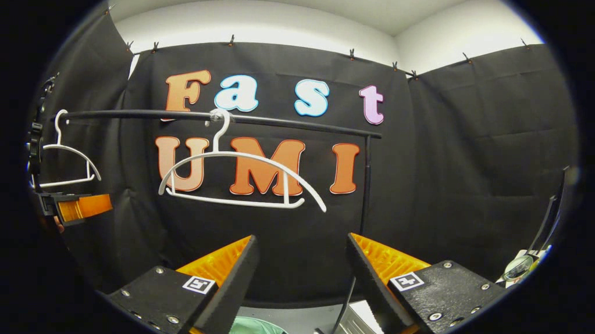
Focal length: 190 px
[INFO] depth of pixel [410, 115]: 1.104 meters
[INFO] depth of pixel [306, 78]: 0.955 meters
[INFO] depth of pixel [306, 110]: 0.953 meters
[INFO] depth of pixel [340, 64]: 1.009 meters
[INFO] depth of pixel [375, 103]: 1.041 meters
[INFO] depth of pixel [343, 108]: 0.997 meters
